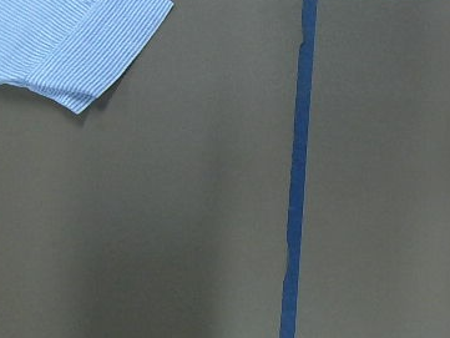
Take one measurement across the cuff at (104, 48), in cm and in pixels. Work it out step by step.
Actual span ~ 4.3 cm
Opposite edges: (78, 26), (126, 67)
Span in the image = sqrt((126 - 78)**2 + (67 - 26)**2) = 63 px
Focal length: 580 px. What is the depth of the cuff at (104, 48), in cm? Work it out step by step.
Distance = focal length * actual span / span in the image = 580 * 4.3 / 63 = 39.6 cm
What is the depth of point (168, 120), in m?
0.388
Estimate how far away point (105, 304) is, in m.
0.377
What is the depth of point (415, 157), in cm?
38.6
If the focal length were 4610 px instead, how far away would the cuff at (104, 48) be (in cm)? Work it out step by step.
Distance = focal length * actual span / span in the image = 4610 * 4.3 / 63 = 314.7 cm
